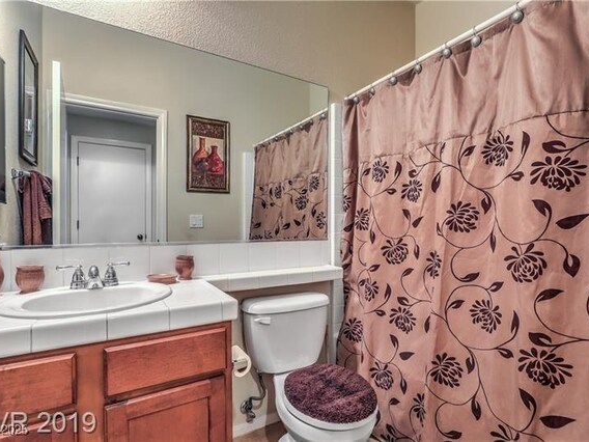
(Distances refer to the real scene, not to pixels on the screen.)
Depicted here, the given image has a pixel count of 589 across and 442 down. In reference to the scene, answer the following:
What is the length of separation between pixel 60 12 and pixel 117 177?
27.3 inches

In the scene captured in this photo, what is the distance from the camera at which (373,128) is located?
1.74m

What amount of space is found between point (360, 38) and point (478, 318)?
5.99 feet

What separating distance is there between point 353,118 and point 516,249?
1.13 m

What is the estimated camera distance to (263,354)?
1536 millimetres

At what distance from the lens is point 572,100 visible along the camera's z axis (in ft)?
3.22

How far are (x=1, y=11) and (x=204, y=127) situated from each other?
2.68 ft

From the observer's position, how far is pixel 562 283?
1.00 metres

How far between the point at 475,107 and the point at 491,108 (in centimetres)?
6

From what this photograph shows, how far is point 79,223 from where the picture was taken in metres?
1.37

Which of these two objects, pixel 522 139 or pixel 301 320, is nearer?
pixel 522 139

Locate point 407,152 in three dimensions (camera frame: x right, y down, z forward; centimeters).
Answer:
(53, -33, 154)

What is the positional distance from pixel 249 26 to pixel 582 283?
6.08 feet

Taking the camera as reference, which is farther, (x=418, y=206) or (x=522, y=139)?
(x=418, y=206)

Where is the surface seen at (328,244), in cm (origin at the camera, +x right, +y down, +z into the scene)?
(20, 14, 195)

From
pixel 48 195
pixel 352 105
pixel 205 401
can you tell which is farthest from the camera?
pixel 352 105

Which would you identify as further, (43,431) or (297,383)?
(297,383)

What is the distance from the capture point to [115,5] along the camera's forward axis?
148cm

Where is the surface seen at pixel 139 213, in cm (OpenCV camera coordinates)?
(-69, -3, 148)

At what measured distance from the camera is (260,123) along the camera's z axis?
5.84 ft

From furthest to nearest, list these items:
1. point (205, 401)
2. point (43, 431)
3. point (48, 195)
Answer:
point (48, 195)
point (205, 401)
point (43, 431)

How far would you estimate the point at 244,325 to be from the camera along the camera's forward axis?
5.16ft

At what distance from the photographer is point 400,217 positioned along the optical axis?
156 cm
